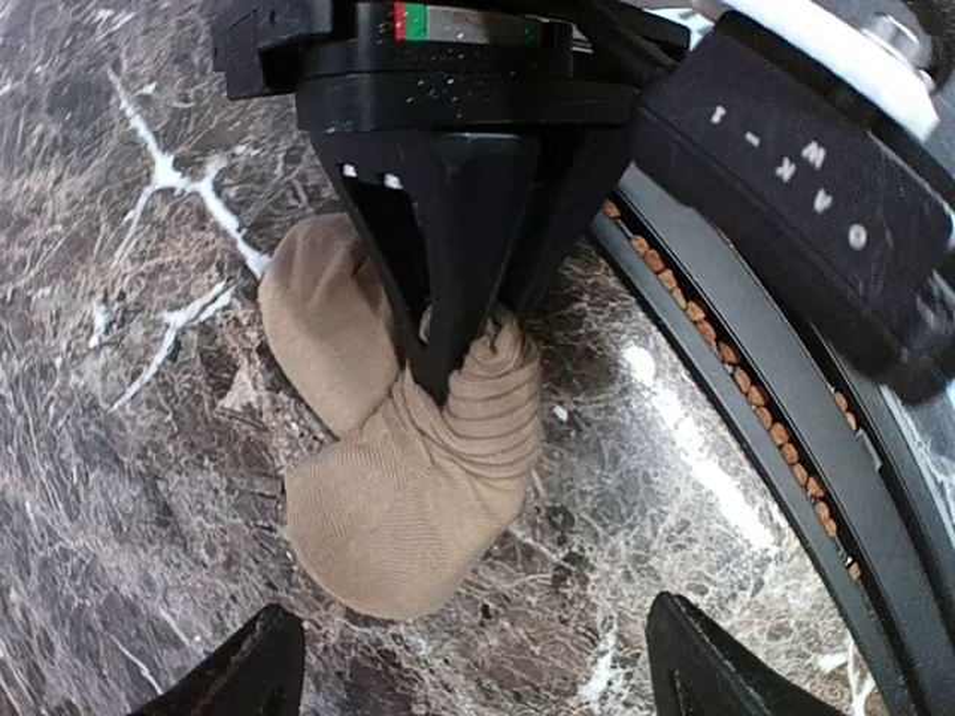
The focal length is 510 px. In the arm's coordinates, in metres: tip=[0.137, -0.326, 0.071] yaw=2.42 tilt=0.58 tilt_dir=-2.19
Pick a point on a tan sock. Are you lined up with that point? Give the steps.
Tan sock: pixel (396, 510)
Spot straight below the gripper: (489, 563)
Error right in the picture ≈ -0.022 m
Error up in the picture ≈ 0.021 m
Picture right, in the arm's axes = (cos(yaw), sin(yaw)) = (cos(2.42), sin(2.42)) = (-0.751, 0.661)
Picture up, in the arm's axes = (-sin(yaw), cos(yaw)) = (-0.661, -0.751)
Move = error right × picture right + error up × picture up = -0.022 × (-0.751, 0.661) + 0.021 × (-0.661, -0.751) = (0.003, -0.030) m
Goal = tip + move = (0.137, -0.326) + (0.003, -0.030) = (0.140, -0.356) m
Length of the move = √(0.003² + (-0.030)²) = 0.030 m
Lined up (within 0.02 m)? 0.030 ≥ 0.02, so no
